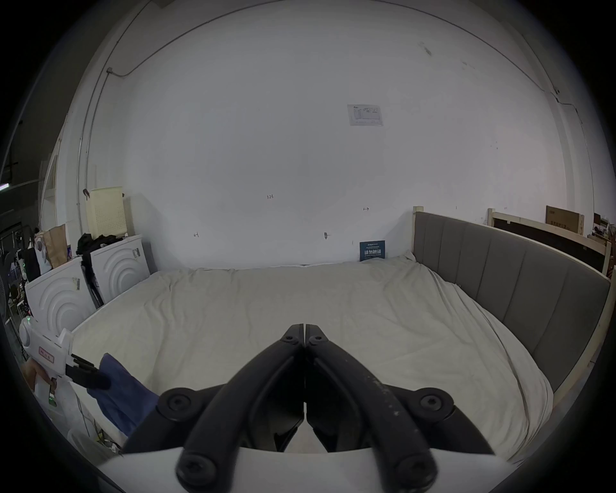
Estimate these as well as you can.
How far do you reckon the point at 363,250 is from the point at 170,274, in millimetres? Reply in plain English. Just about 1417 mm.
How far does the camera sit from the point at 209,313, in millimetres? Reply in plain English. Its depth is about 667 mm.
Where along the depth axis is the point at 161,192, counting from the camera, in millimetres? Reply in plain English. Roughly 1174 mm from the viewpoint.
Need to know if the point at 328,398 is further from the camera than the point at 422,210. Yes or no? No
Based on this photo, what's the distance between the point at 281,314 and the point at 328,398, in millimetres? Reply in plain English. Estimated: 633 mm.
